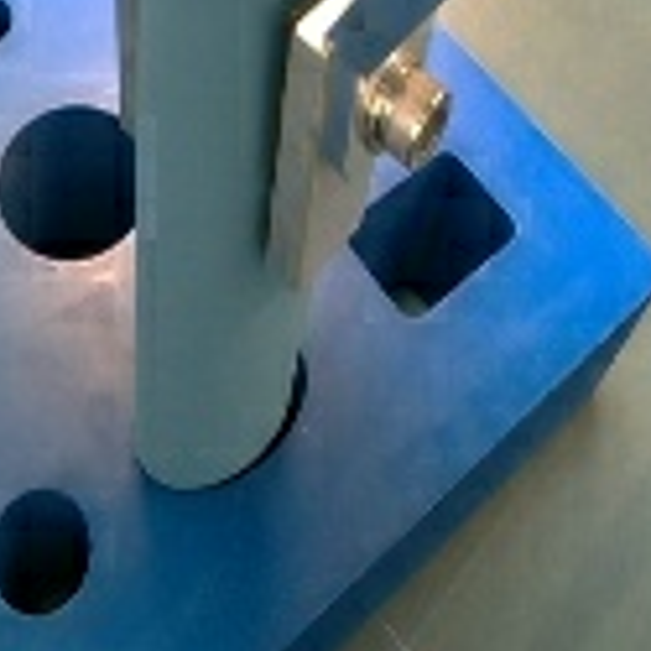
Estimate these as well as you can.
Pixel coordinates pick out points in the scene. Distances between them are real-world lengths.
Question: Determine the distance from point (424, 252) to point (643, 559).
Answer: 3.6 in

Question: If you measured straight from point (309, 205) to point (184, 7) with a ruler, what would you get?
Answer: 1.2 in

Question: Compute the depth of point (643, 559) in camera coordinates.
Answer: 10.0 in

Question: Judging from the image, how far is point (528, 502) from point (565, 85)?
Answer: 5.6 in

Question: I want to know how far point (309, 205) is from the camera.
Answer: 5.3 in

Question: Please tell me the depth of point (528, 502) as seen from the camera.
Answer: 10.1 in

